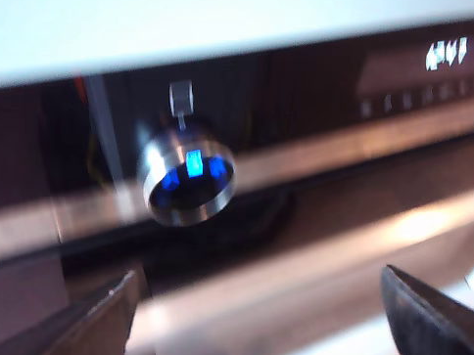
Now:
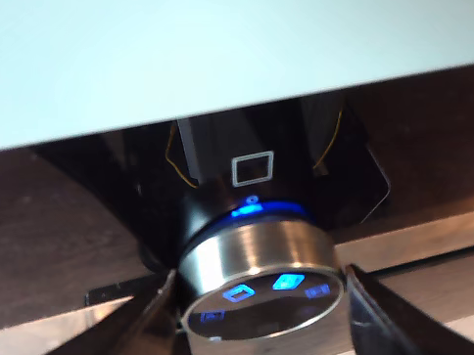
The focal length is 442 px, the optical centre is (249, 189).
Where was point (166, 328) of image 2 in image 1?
on the gripper
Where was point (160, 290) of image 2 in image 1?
on the gripper
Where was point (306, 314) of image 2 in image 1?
[216, 188]
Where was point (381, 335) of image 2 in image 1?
on the gripper
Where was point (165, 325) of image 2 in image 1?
on the gripper
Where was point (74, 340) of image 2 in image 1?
on the gripper
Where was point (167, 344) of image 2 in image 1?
on the gripper
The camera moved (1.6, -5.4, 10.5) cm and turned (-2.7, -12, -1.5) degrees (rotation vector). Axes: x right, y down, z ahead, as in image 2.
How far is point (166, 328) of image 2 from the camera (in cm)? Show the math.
Same point in image 1: it moves with the camera, so can't triangulate
Estimated depth ≈ 11.6 cm
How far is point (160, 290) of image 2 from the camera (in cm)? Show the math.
Same point in image 1: it moves with the camera, so can't triangulate
Estimated depth ≈ 11.5 cm
